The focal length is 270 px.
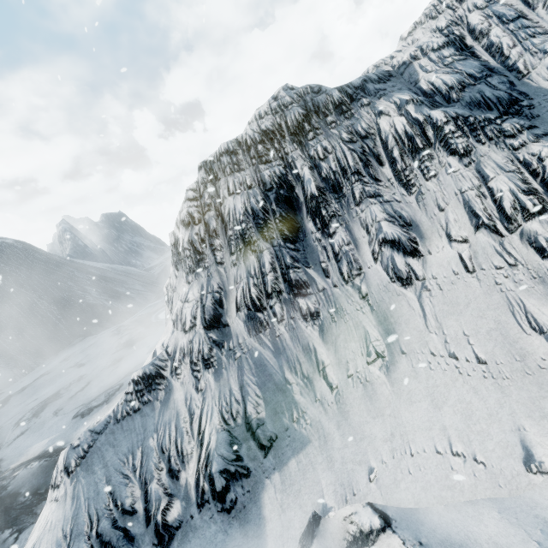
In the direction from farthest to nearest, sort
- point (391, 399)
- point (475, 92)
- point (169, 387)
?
point (475, 92)
point (169, 387)
point (391, 399)

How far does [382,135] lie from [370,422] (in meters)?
5.00

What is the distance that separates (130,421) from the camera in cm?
445

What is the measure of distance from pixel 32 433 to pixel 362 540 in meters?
10.3

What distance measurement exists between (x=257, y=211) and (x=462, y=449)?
4543 mm

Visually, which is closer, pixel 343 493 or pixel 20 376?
pixel 343 493

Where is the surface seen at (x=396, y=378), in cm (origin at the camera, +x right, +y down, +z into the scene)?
(158, 136, 355)

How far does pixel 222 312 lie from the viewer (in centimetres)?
502

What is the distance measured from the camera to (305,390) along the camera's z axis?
3984mm

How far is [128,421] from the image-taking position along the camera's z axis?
4461mm

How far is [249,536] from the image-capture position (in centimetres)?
302

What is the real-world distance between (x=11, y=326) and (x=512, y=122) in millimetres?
26267

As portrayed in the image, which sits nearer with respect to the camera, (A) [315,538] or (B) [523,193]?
(A) [315,538]

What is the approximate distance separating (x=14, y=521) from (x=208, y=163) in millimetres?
7405

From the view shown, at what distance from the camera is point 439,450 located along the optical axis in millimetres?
2830

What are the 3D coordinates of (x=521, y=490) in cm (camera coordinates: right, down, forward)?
(213, 186, 236)

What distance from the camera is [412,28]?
23.3 ft

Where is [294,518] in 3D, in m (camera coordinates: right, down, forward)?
(0.23, 2.64, 2.96)

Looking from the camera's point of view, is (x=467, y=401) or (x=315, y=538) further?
(x=467, y=401)

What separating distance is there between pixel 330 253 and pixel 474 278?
7.01ft

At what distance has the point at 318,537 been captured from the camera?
2730mm

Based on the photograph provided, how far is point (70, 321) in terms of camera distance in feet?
66.1

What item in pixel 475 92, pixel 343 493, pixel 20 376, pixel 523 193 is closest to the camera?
pixel 343 493
